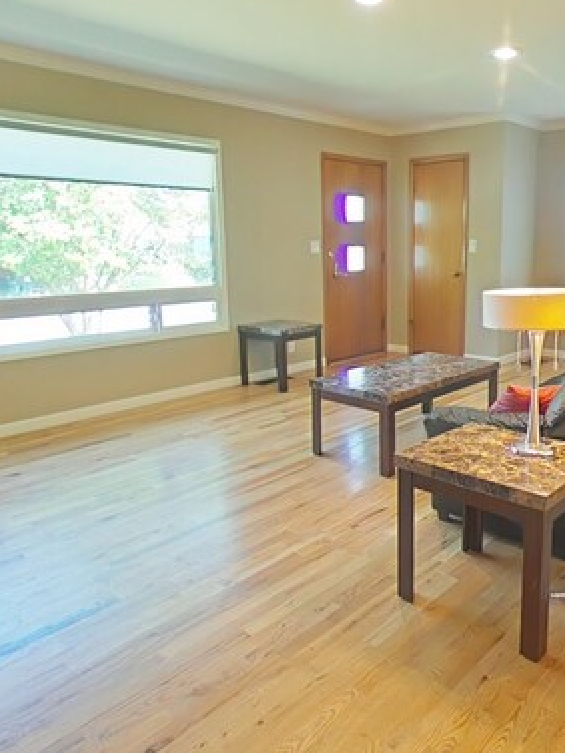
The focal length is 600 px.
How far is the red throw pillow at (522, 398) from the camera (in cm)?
292.4
